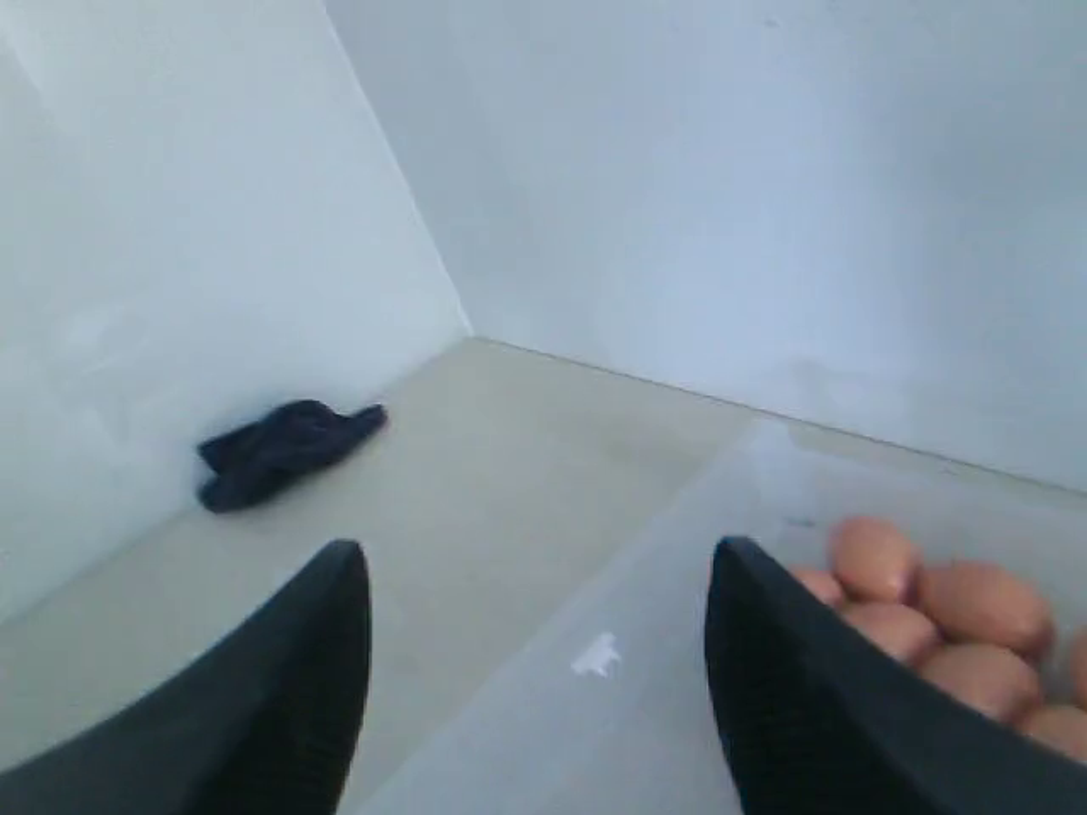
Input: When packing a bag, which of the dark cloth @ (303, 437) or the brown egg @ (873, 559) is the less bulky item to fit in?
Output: the brown egg
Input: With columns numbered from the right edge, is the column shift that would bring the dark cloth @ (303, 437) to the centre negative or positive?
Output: negative
